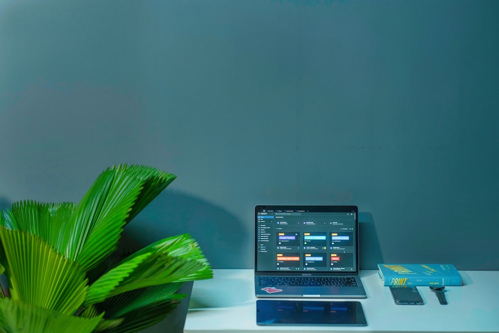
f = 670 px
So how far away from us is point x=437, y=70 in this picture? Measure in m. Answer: around 1.97 m
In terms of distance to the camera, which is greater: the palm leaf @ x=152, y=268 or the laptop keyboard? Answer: the laptop keyboard
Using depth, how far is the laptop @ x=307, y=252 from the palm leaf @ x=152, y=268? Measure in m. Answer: around 0.54 m
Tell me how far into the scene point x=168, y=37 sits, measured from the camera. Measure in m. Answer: around 1.98 m
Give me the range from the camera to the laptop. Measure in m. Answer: around 1.96 m
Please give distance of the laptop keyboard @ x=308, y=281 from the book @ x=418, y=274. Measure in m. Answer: around 0.32 m
